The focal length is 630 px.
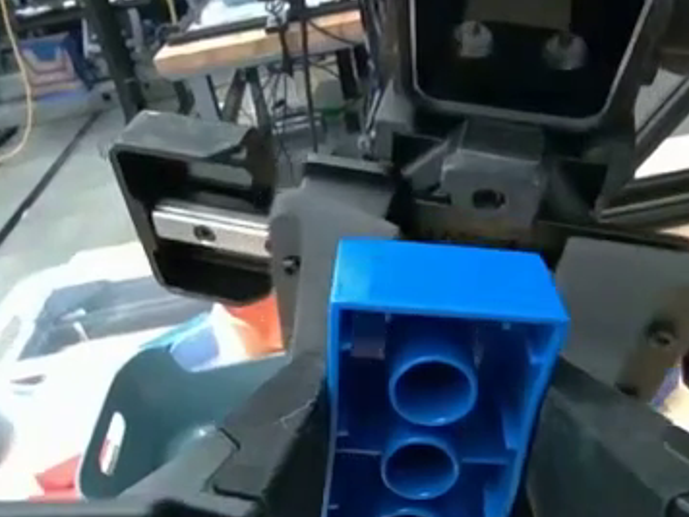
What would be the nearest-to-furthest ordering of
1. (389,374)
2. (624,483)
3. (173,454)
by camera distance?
(624,483)
(389,374)
(173,454)

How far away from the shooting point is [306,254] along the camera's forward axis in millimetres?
138

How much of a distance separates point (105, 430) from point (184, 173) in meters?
0.276

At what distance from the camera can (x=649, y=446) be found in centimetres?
6.8

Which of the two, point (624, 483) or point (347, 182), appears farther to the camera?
point (347, 182)

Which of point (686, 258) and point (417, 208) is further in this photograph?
point (417, 208)

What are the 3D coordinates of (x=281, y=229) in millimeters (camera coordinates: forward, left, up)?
(138, 14, 6)

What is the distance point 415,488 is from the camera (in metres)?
0.095

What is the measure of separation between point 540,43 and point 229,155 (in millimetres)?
73

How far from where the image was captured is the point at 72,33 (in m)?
4.442

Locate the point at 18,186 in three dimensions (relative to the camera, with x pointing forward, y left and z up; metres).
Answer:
(3.662, 1.885, 0.414)

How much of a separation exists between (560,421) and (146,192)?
12.1 cm

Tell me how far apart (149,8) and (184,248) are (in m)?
3.892

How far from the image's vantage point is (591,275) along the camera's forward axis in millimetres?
125

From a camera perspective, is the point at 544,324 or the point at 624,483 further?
the point at 544,324

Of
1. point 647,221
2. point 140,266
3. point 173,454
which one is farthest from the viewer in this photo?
point 140,266

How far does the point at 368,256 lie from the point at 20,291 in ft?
1.815

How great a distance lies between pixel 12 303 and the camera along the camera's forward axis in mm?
548

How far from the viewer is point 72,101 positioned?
4.689 m

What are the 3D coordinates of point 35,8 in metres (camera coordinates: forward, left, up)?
(3.783, 1.840, 1.488)

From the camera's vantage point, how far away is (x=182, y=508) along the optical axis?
0.040 meters

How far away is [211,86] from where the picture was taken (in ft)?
6.263

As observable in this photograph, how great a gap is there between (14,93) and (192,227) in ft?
16.886
